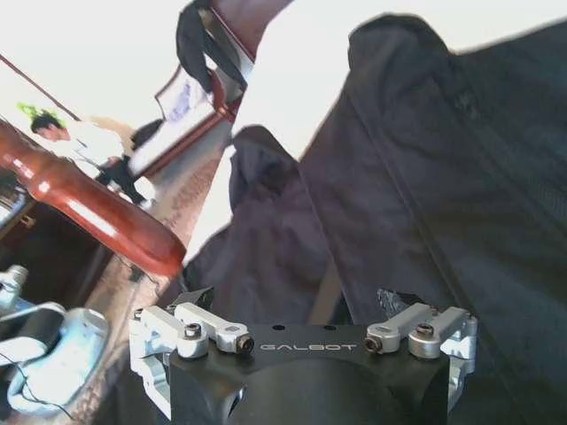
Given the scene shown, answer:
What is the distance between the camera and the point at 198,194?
106.35 inches

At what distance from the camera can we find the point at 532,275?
0.183 m

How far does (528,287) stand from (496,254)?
2.5cm

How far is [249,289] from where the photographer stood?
0.309m

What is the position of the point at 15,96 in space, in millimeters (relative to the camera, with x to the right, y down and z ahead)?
(-2992, -1346, 3890)

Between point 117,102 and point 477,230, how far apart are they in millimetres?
4244

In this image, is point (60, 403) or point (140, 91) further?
point (140, 91)

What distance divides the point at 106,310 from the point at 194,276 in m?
2.425

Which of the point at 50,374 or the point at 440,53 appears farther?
the point at 50,374

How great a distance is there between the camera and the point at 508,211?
210mm

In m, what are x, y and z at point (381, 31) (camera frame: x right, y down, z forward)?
(0.101, -0.182, 0.342)

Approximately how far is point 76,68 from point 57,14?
49.4 centimetres

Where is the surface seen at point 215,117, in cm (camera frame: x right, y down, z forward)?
(-56.0, -85.2, 302.5)

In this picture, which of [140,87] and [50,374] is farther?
[140,87]

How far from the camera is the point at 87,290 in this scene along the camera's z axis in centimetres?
293.3

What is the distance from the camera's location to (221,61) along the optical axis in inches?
102.42

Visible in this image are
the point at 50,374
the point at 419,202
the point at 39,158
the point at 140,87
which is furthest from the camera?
the point at 140,87

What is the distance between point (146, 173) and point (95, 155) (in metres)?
0.525

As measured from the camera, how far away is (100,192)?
638 mm

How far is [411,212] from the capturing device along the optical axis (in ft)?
0.826

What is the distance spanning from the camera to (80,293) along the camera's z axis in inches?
113.23

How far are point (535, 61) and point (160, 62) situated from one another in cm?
379.6

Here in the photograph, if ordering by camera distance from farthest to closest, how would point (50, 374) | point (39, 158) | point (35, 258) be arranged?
point (35, 258), point (50, 374), point (39, 158)
